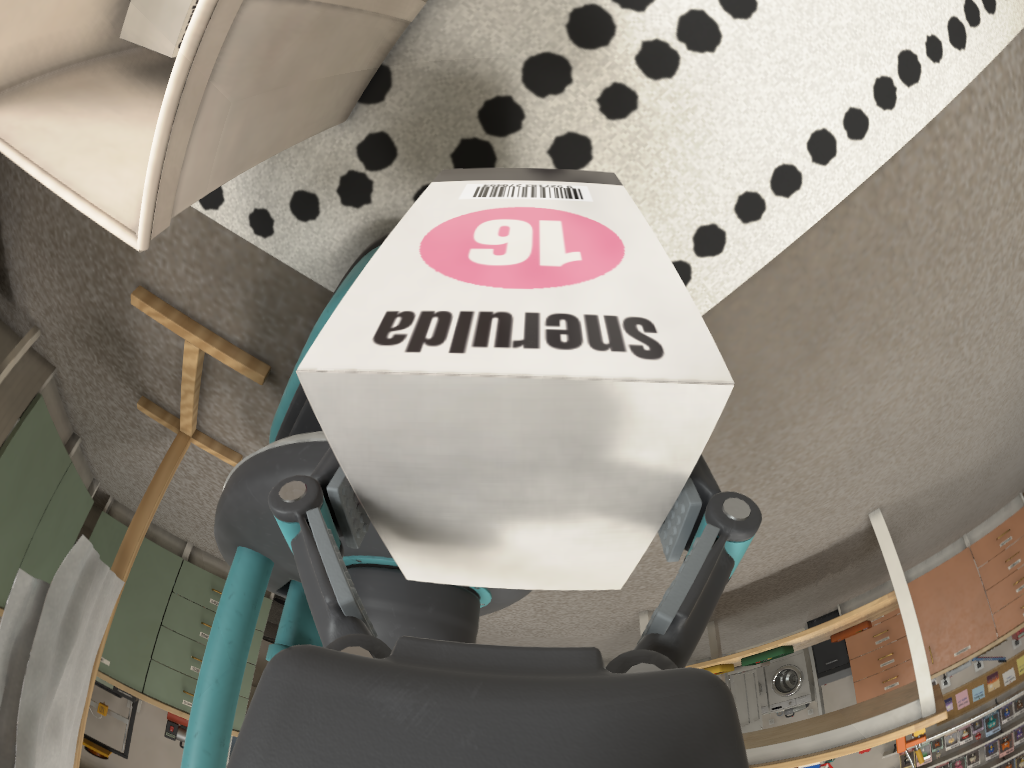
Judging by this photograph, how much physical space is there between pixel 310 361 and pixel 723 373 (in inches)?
3.19

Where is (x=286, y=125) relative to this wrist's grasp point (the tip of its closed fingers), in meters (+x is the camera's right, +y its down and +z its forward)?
(-0.176, -0.220, 0.110)

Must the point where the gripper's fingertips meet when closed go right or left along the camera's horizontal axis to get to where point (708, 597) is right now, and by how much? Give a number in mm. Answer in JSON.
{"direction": "right", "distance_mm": 41}

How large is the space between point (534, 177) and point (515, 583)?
0.169 meters

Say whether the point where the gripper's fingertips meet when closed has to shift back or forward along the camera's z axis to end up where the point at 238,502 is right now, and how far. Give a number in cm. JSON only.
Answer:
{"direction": "forward", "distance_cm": 17.4}

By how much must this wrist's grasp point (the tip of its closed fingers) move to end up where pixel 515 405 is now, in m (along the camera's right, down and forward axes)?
(-0.001, -0.016, -0.058)

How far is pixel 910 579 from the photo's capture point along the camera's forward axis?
1735 mm

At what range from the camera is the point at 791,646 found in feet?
3.760

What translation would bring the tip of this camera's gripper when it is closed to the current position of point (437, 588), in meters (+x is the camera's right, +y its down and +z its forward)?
(-0.069, 0.164, 0.205)

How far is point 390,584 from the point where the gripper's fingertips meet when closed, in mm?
272

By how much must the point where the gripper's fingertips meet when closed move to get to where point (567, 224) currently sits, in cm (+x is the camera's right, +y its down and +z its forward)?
(1.6, -7.1, -0.9)

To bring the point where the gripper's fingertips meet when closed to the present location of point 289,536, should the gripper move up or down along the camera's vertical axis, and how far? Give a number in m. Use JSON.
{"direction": "down", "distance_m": 0.019}

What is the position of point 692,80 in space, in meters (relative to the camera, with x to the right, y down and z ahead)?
(0.193, -0.324, 0.331)

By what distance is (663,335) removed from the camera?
0.081 m

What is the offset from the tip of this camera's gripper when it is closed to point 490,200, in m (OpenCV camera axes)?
(-0.010, -0.088, 0.009)

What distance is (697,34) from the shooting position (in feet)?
0.961

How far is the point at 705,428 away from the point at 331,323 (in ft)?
0.274

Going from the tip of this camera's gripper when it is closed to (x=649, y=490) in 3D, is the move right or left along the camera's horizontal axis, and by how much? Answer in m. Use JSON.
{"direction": "right", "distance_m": 0.032}

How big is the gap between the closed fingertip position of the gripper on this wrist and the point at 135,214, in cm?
25.1

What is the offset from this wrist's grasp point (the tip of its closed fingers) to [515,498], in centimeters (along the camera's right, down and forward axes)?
(-0.1, 0.8, -3.5)
